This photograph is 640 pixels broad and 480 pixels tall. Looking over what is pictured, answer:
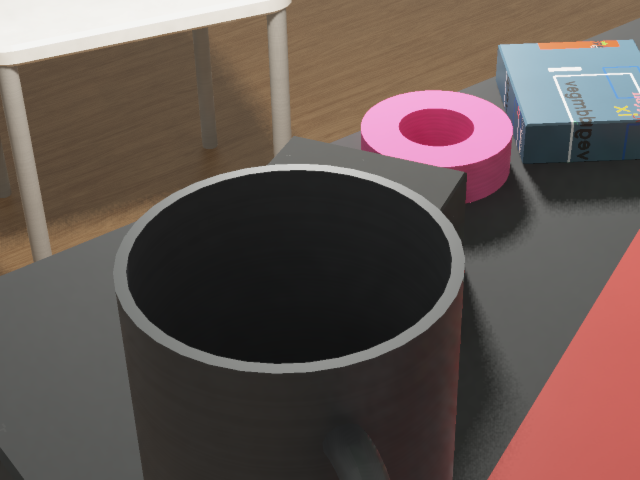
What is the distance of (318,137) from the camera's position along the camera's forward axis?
227.8cm

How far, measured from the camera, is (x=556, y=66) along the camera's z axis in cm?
56.2

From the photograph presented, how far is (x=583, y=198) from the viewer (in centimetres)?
51.0

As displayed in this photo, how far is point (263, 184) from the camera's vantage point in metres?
0.32

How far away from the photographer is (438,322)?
270 mm

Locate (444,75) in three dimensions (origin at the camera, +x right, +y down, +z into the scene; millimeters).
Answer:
(249, -328, 2464)

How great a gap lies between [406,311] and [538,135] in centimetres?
21.5

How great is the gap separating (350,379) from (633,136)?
0.30 m

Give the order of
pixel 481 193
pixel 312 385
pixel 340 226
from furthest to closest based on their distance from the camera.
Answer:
pixel 481 193
pixel 340 226
pixel 312 385

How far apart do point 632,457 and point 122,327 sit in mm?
185

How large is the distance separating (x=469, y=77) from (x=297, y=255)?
7.103ft

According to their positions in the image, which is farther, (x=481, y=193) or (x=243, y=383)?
(x=481, y=193)

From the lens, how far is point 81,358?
435 millimetres

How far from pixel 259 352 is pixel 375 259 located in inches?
1.93

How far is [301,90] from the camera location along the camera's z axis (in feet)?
7.96

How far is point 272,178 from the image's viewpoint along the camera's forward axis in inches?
12.65

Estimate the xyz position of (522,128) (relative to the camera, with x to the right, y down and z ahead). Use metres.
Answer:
(0.087, -0.048, 0.528)

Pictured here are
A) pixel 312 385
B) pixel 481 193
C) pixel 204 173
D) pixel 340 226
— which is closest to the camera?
pixel 312 385

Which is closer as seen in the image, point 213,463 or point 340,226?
point 213,463

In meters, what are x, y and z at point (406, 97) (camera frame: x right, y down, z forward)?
(0.038, -0.063, 0.544)

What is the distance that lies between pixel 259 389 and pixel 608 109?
31.5 cm

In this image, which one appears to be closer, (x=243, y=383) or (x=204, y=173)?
(x=243, y=383)

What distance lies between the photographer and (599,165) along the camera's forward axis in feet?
1.74
